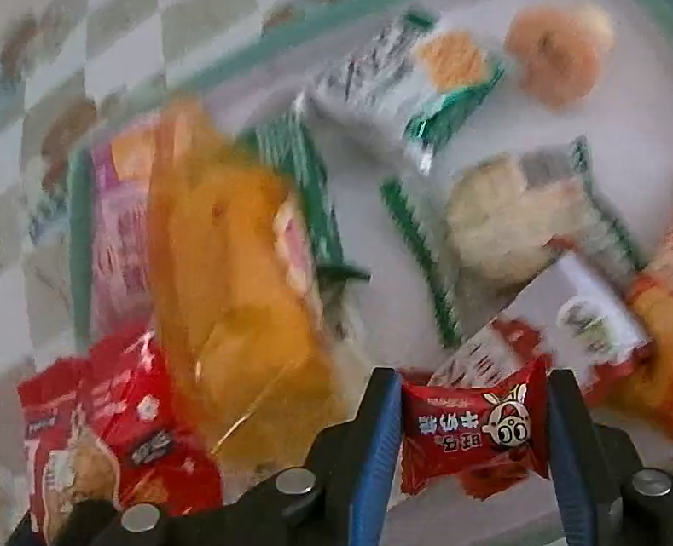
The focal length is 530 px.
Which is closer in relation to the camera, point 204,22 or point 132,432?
point 132,432

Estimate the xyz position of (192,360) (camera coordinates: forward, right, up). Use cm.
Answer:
(13.3, -3.8, -2.3)

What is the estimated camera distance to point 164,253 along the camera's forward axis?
14.2cm

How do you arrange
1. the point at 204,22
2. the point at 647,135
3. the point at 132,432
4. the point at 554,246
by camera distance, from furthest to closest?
1. the point at 204,22
2. the point at 647,135
3. the point at 554,246
4. the point at 132,432

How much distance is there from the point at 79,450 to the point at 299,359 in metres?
0.067

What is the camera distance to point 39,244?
0.285 metres

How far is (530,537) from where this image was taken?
0.154 metres

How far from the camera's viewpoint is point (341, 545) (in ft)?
0.235

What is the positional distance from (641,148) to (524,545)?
15.9cm

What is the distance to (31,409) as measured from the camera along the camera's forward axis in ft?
0.453

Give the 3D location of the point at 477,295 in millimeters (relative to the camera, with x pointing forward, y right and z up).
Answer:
(179, 49, -8)

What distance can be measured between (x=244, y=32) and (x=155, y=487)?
0.775ft

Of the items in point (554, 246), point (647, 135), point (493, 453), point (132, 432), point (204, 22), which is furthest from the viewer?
point (204, 22)

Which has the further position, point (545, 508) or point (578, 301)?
point (545, 508)

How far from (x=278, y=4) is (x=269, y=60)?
6.0cm

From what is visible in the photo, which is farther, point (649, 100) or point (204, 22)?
point (204, 22)

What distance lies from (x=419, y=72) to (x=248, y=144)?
0.075m

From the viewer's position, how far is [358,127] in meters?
0.193

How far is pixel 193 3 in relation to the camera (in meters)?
0.299

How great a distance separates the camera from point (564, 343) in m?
0.136

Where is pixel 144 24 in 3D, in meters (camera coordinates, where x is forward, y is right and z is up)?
(0.310, -0.139, 0.161)

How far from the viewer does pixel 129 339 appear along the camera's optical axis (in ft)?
0.446

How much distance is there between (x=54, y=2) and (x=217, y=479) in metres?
0.432
